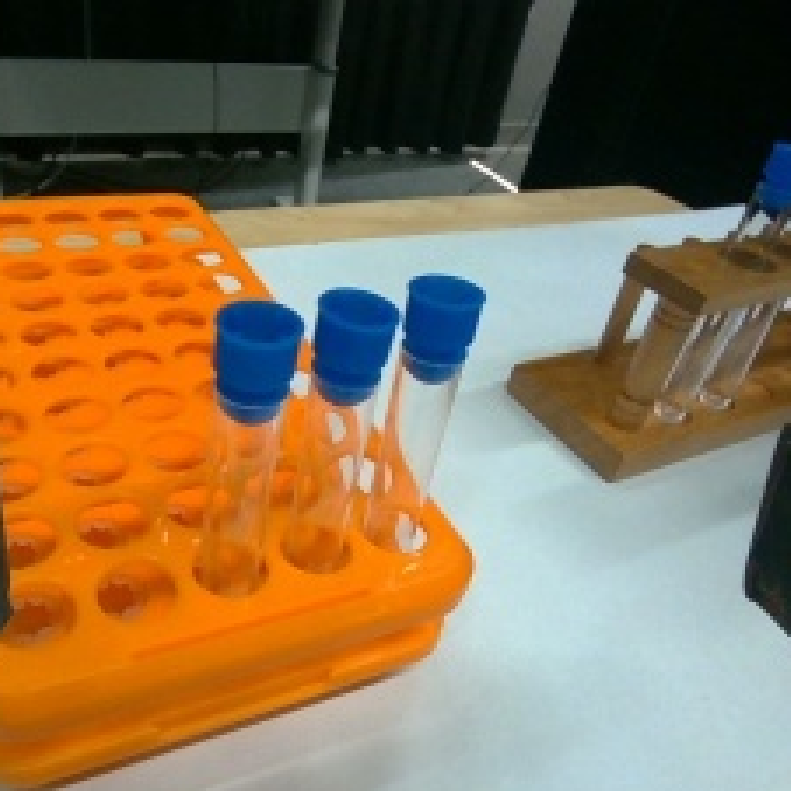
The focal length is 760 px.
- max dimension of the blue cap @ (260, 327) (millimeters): 22
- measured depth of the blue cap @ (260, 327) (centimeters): 14
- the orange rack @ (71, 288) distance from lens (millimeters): 272
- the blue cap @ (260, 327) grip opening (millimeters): 14
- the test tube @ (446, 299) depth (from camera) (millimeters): 157
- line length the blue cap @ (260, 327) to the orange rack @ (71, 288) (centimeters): 15
